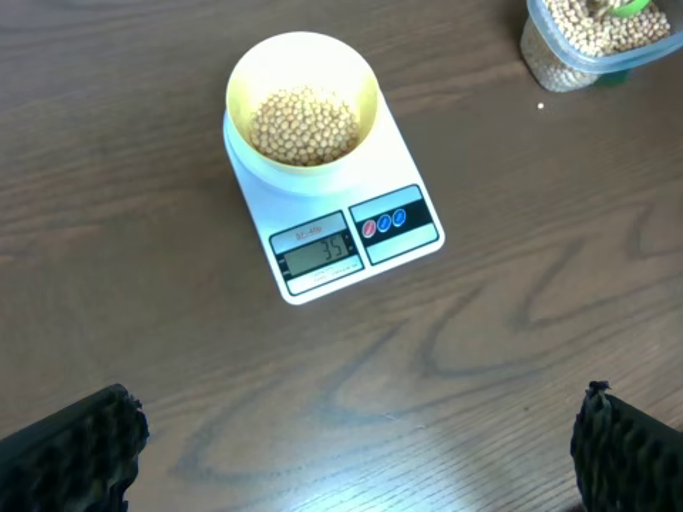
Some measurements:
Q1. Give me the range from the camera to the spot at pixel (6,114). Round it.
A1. about 43 cm

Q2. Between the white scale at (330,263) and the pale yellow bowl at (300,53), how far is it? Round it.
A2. about 17 cm

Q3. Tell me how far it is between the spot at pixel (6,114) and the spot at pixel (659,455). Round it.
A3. about 53 cm

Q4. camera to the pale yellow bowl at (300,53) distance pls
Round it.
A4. about 38 cm

